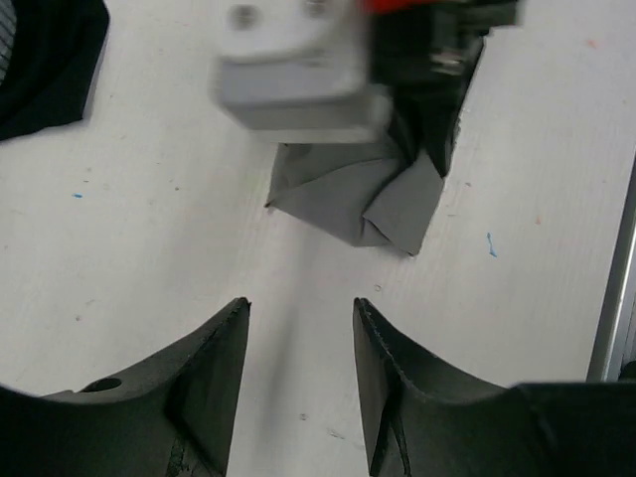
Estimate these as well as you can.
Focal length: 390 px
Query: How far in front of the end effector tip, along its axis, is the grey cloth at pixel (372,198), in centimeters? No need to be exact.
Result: That'd be 11 cm.
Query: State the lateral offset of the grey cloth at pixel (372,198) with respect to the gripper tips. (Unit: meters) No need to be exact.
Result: That's 0.04 m to the right.
